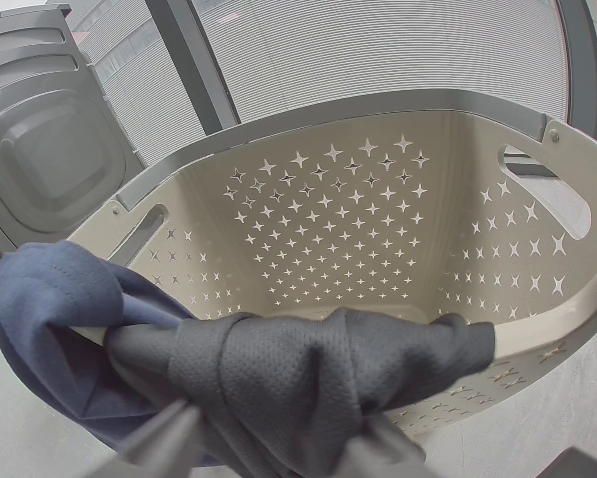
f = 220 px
Operator: Measure how far the surface at (377,220) and the surface at (312,116) are from each other.
Robot: The distance from the surface at (377,220) to the surface at (312,116) is 153 millimeters.
Operator: Is the camera closer to the surface at (312,116) than to the surface at (256,209)?
Robot: Yes.
Operator: The surface at (377,220) is how far from the camera?
Robot: In camera coordinates, the surface at (377,220) has a depth of 301 millimeters.
Operator: Tell me which of the surface at (172,85) and the surface at (411,290) is more distant from the lens.
Robot: Out of the surface at (172,85) and the surface at (411,290), the one further from the camera is the surface at (172,85).
Operator: What is the distance between the camera and the surface at (358,117)?
Robot: In camera coordinates, the surface at (358,117) has a depth of 233 millimeters.
